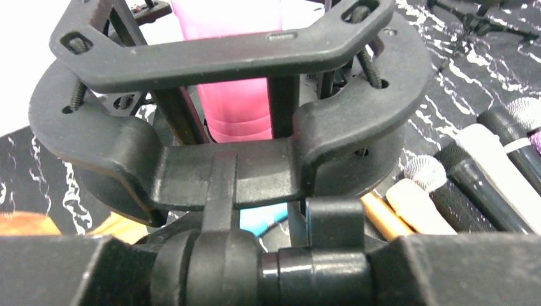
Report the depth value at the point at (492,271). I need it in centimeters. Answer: approximately 3.1 centimeters
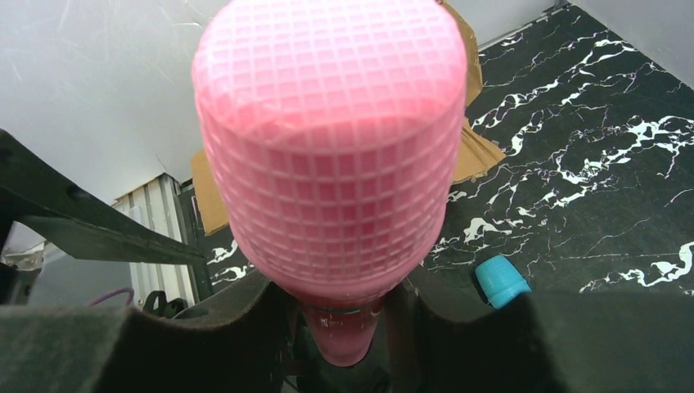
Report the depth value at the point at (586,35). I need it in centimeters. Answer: approximately 54.4 centimeters
